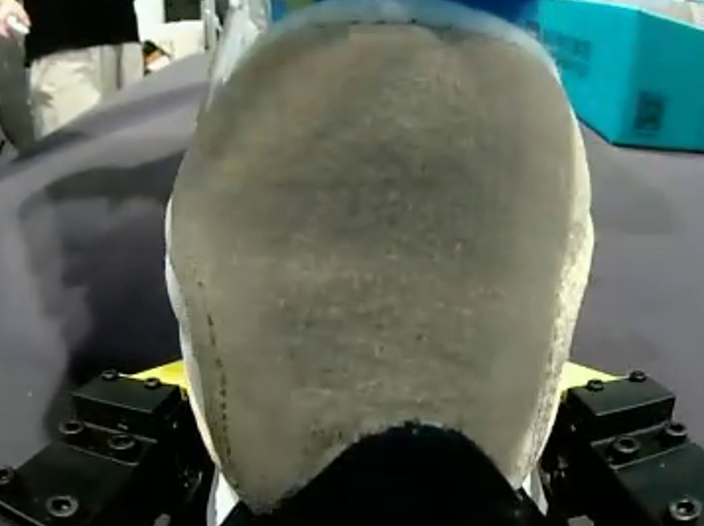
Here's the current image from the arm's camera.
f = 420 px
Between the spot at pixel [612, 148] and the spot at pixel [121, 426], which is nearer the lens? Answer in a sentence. Between the spot at pixel [121, 426] and the spot at pixel [612, 148], the one more in the foreground is the spot at pixel [121, 426].
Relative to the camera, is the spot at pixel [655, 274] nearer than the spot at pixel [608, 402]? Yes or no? No.
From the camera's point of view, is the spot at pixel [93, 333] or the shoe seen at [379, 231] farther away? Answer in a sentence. In terms of distance to the camera, between the shoe seen at [379, 231] and the spot at pixel [93, 333] the larger belongs to the spot at pixel [93, 333].
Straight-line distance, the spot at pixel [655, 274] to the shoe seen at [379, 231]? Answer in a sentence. The real-world distance between the spot at pixel [655, 274] and the shoe seen at [379, 231] is approximately 8 in.
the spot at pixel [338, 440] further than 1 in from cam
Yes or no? Yes.
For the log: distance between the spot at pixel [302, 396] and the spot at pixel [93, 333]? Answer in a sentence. The spot at pixel [302, 396] and the spot at pixel [93, 333] are 6 in apart.
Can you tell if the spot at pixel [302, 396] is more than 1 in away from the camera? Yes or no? Yes.
